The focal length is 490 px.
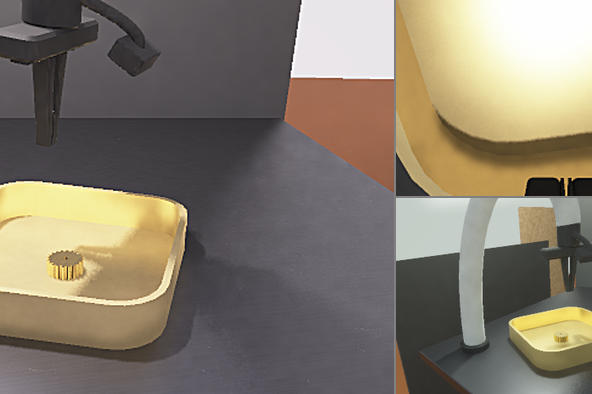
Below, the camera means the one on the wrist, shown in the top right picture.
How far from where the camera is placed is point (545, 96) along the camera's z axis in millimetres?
271

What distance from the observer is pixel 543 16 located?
24.8 cm

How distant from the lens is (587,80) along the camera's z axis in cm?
26.4

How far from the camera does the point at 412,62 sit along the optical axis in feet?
0.85

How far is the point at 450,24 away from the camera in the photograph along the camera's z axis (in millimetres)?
255

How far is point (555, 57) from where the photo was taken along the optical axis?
25.9cm
